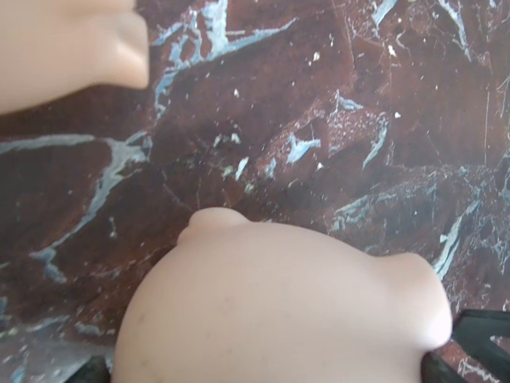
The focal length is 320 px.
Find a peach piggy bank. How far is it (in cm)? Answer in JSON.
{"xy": [279, 330], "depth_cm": 7.5}
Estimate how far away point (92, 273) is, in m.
0.13
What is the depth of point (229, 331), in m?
0.07
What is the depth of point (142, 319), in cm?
8.2
